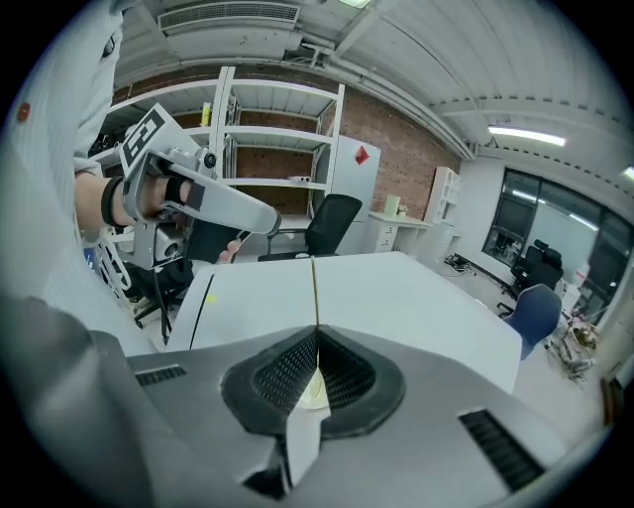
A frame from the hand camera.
**Question:** Could you estimate how far point (347, 186) is from the camera (cm)? Digits only.
**Answer:** 144

**Question:** Is point (319, 263) less than 20 cm away from where the picture was taken? Reply YES or NO.
**Answer:** NO.

**Question:** How far off is point (386, 306) from whoever took this picture (cm)? Digits only.
**Answer:** 34

**Question:** Would point (206, 273) be farther from the viewpoint than point (257, 188)? Reply YES or NO.
**Answer:** NO.

**Question:** Work out how far point (443, 254) is from the camera's viewpoint. Report lengths in cm. Digits only.
**Answer:** 268

**Question:** From the camera, how far is point (394, 189) (cm)? Digits only.
**Answer:** 234

**Question:** So how far is point (394, 189) from point (386, 306) (cm)? Digits only.
**Answer:** 261

**Question:** How far off is point (347, 186) from point (443, 254) (cm)? Digits only.
**Answer:** 278

